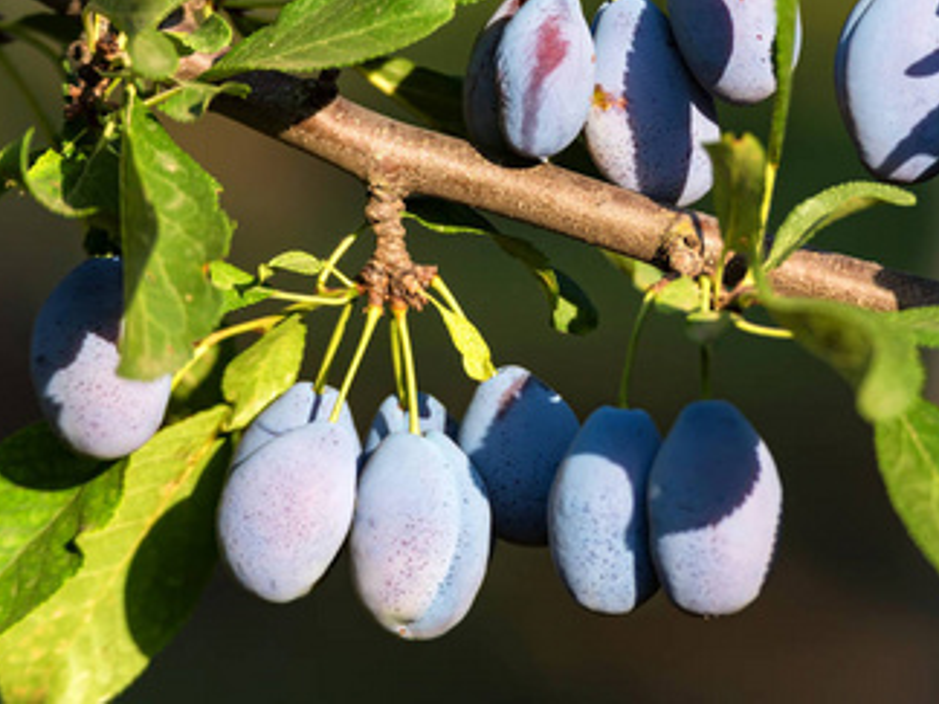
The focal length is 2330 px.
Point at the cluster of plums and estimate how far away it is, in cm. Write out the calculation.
Location: (508, 499)
Opposite edges: (224, 499), (775, 505)
Size in pixels = √((775 − 224)² + (505 − 499)²) = 551 px
True size ≈ 11.3 cm
Depth = focal length × true size ÷ size in pixels = 2330 × 11.3 ÷ 551 = 47.8 cm
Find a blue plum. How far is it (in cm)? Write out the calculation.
Location: (714, 511)
Opposite edges: (714, 401), (714, 615)
Size in pixels = 615 − 401 = 214 px
True size ≈ 4.2 cm
Depth = focal length × true size ÷ size in pixels = 2330 × 4.2 ÷ 214 = 45.7 cm
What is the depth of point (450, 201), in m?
0.53
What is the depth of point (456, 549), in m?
0.48
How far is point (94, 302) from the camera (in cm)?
48.4
